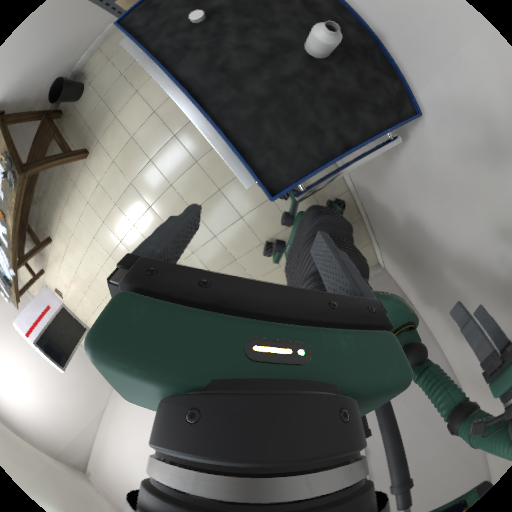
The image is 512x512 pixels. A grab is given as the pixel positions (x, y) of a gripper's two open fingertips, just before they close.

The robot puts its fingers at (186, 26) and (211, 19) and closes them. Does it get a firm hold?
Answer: No

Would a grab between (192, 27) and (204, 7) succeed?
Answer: Yes

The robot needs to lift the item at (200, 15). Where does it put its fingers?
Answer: [[186, 22], [210, 12]]

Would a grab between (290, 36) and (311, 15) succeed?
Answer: No

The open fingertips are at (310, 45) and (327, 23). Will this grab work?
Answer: Yes

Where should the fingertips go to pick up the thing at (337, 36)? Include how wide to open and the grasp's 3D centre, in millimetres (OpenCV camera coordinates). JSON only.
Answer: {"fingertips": [[303, 26], [346, 47]], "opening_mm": 85, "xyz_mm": [123, -388, 180]}

